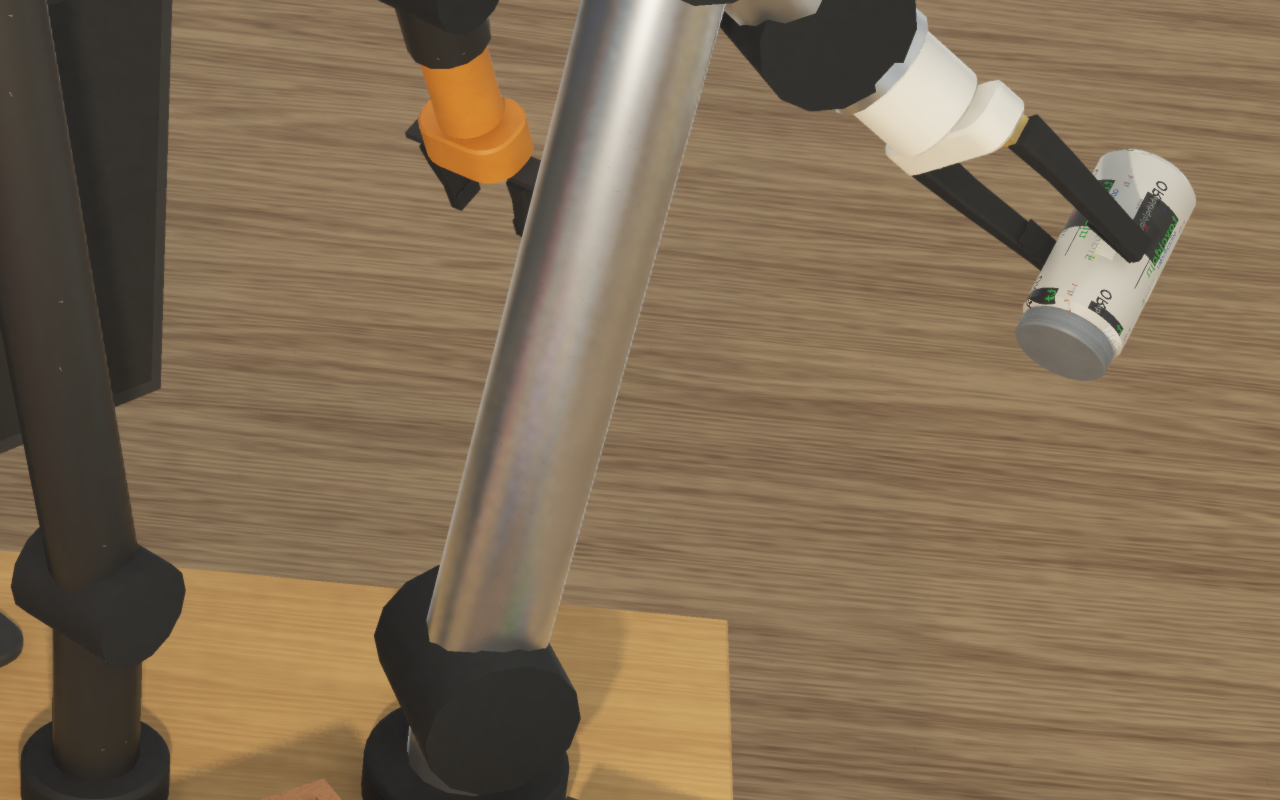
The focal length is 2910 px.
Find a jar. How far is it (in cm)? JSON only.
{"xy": [1095, 278], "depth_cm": 183.3}
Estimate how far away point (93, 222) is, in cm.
197.0
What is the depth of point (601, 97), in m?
1.634
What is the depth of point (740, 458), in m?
3.631
